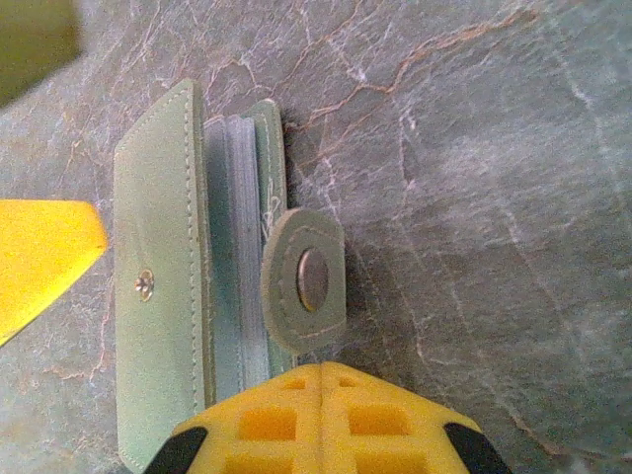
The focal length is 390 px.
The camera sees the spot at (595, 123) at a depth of 6 cm.
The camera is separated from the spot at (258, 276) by 10 cm.
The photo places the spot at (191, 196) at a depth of 9 cm.
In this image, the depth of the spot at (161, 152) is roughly 10 cm.
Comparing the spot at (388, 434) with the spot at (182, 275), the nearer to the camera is the spot at (388, 434).
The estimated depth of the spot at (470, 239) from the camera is 8 cm.
